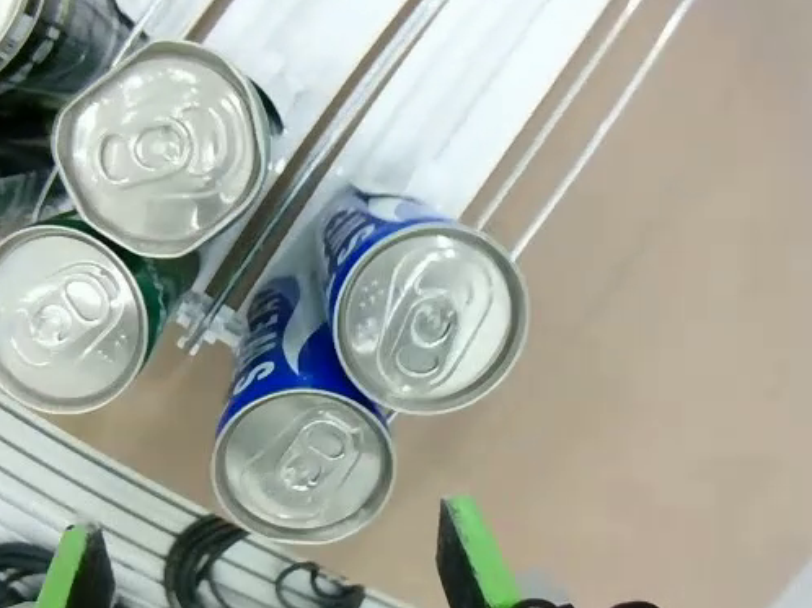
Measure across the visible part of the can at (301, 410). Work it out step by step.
Physical size ≈ 4.5 cm
Edge pixels: (230, 392), (388, 432)
Size in the image = √((388 − 230)² + (432 − 392)²) = 163 px
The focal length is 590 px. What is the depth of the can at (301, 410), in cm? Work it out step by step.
Depth = focal length × physical size ÷ size in the image = 590 × 4.5 ÷ 163 = 16.3 cm
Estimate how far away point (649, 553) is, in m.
0.368
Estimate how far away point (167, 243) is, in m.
0.136
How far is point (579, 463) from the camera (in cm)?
33.4
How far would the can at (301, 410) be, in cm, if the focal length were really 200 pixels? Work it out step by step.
Depth = focal length × physical size ÷ size in the image = 200 × 4.5 ÷ 163 = 5.5 cm
